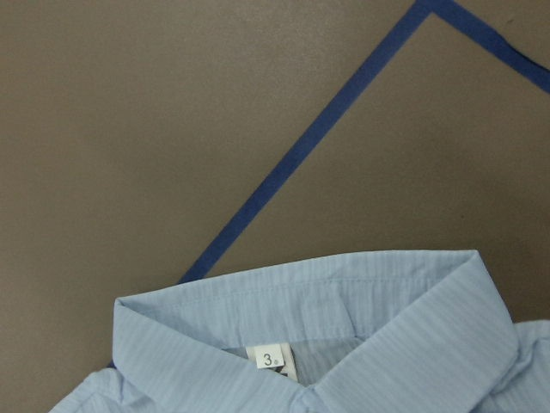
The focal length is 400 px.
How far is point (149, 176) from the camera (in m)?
0.24
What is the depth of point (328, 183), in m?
0.21
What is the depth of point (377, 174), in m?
0.21
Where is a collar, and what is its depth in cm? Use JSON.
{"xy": [426, 310], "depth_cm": 19.1}
